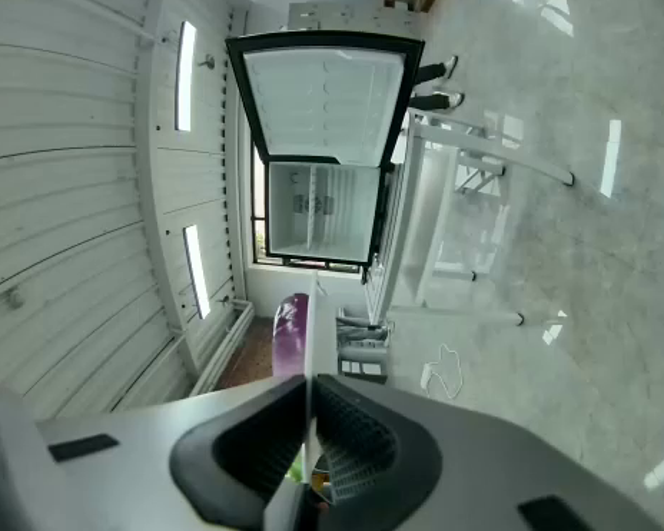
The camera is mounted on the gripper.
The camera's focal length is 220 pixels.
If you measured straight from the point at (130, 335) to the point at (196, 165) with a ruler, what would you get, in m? About 2.340 m
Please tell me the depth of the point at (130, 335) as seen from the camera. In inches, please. About 65.6 in
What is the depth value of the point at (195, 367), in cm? About 261.5 cm
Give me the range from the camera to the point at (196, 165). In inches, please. About 101.0 in
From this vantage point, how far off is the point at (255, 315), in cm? About 451.4 cm
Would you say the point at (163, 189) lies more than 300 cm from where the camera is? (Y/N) N
